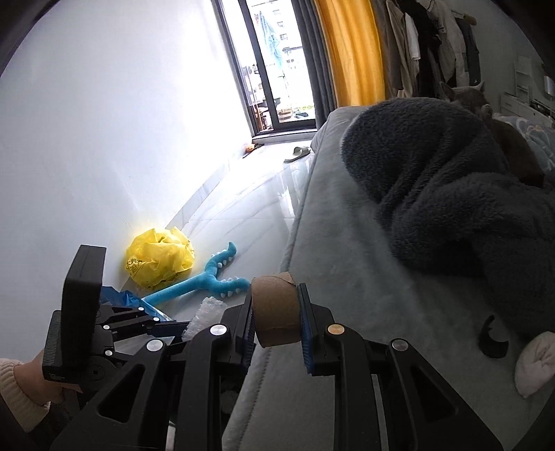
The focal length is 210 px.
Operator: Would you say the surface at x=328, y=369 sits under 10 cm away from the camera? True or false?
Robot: True.
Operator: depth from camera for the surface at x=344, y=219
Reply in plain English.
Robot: Looks like 29.3 cm.
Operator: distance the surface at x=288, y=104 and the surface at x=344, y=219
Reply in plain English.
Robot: Somewhere around 211.6 cm.
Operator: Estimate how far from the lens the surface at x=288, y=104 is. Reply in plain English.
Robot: Roughly 194.1 cm from the viewpoint.
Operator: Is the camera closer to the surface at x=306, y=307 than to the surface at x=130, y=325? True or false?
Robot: True.
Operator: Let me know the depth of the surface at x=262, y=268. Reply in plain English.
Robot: Somewhere near 85.1 cm.
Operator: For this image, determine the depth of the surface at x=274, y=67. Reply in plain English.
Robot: Approximately 165.1 cm.
